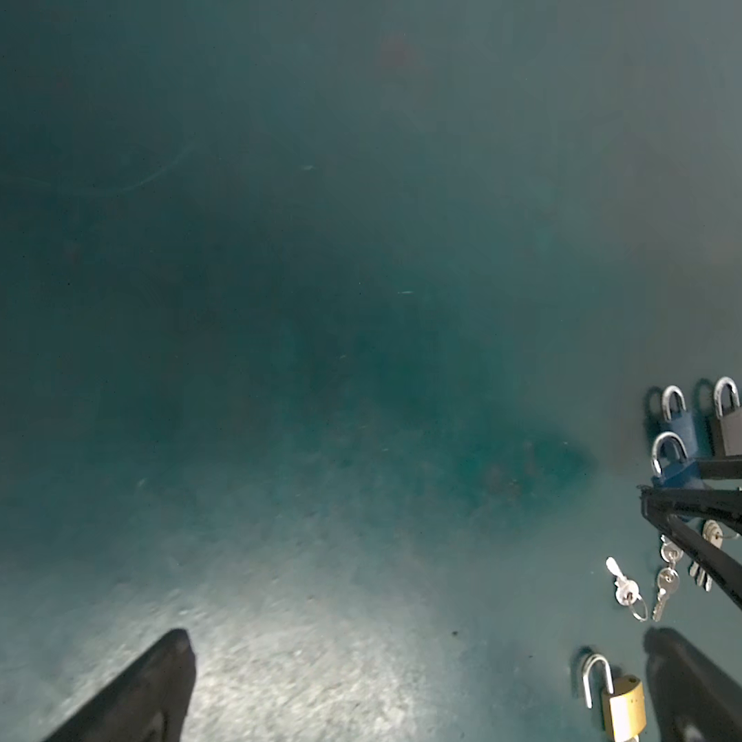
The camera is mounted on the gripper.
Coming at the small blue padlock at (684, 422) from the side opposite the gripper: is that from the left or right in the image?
right
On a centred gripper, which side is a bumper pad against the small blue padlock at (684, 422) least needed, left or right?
left
